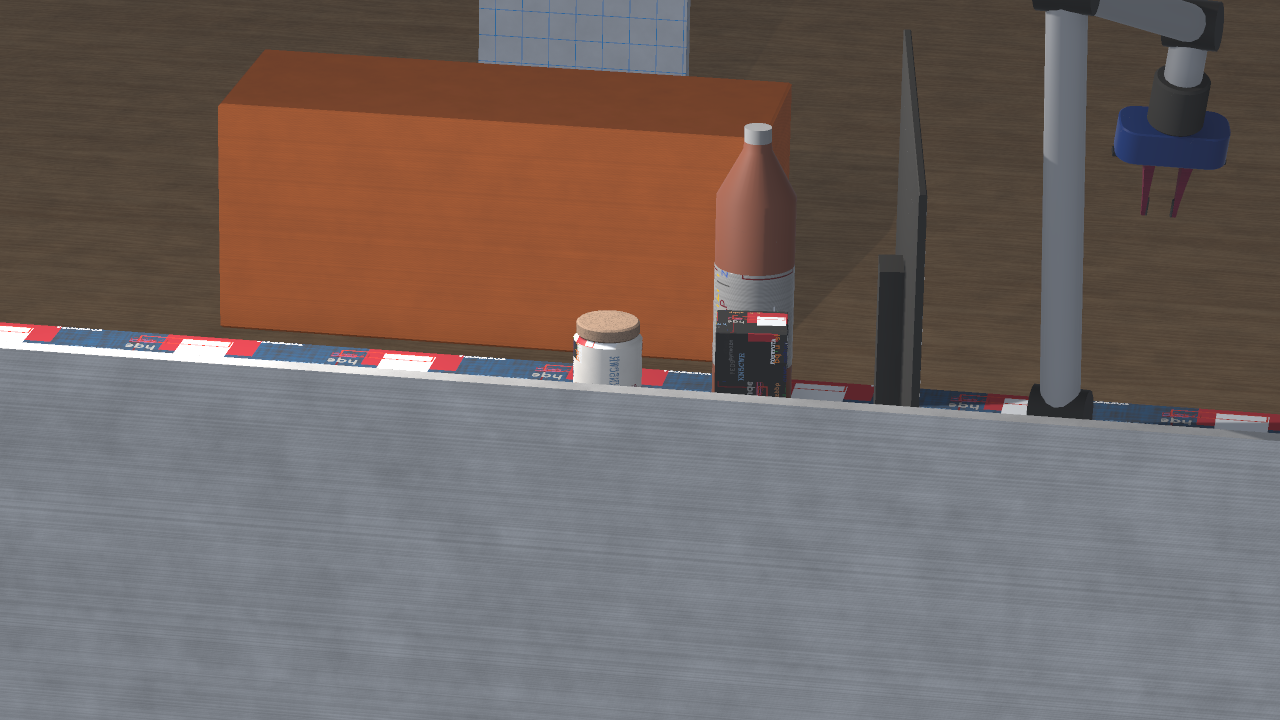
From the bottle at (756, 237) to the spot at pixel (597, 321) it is 0.21 m.
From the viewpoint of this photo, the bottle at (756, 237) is 5.49 m away.
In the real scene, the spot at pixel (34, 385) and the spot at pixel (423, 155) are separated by 2.69 m, point to point.
